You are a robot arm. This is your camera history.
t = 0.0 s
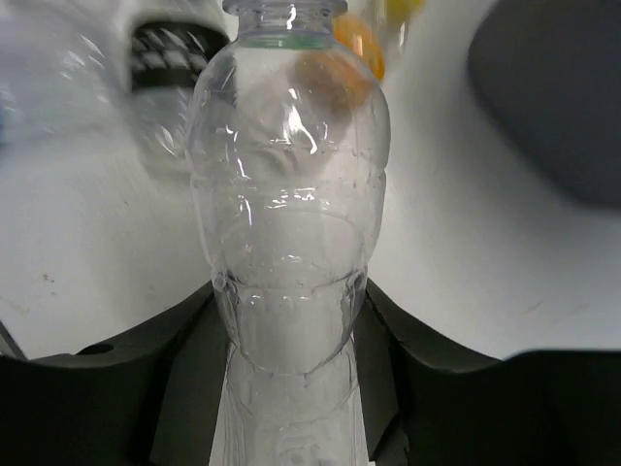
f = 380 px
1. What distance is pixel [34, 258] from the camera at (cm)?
26.9 centimetres.
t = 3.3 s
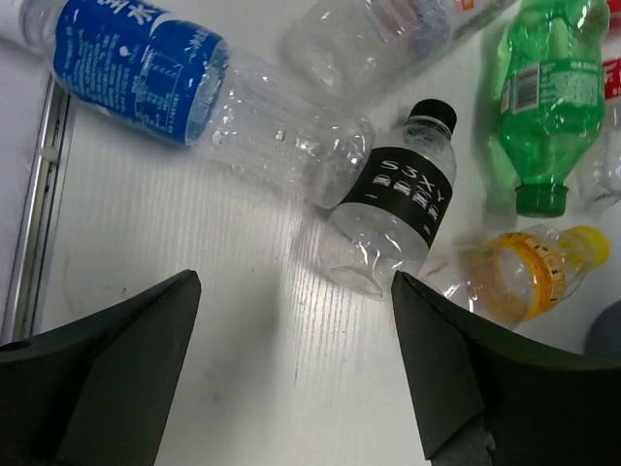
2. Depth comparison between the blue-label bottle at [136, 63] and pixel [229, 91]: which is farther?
Pixel [229, 91].
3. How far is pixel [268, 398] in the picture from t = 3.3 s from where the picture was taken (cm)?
24.4 centimetres.
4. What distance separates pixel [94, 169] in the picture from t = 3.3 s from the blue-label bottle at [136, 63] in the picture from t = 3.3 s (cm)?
8.0 centimetres.
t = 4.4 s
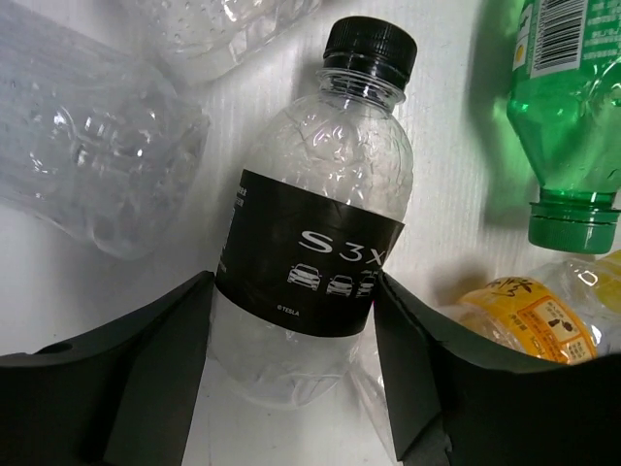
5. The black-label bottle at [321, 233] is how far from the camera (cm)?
11.3 centimetres.
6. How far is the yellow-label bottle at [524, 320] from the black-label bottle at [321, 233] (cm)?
9.1 centimetres.
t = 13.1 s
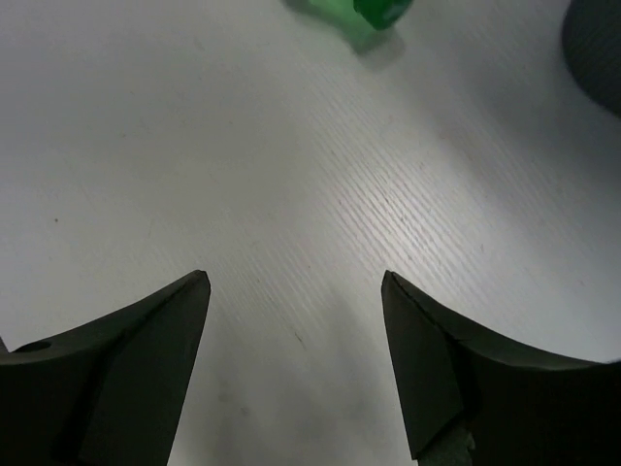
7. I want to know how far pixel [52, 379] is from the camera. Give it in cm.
6.1 centimetres.
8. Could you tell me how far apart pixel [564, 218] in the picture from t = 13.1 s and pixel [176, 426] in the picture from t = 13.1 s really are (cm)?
22.6 centimetres.
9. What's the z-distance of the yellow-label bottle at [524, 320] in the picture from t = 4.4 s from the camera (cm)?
14.4 centimetres.
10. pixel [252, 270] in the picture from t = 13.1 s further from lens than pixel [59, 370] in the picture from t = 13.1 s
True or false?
True.
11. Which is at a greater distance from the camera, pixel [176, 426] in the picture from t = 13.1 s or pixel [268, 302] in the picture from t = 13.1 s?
Pixel [268, 302] in the picture from t = 13.1 s.
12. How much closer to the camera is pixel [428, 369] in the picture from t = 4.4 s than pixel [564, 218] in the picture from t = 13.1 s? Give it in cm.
13.7 centimetres.
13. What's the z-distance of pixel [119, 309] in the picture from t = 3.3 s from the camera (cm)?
10.2 centimetres.
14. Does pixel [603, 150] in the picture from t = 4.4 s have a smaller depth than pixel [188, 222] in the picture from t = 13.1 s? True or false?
True.
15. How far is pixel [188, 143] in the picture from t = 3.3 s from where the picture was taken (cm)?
21.1 centimetres.
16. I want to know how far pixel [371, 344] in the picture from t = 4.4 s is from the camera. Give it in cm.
18.8 centimetres.
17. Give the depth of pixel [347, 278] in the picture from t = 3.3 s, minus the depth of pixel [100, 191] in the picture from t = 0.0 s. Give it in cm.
-4.7 centimetres.
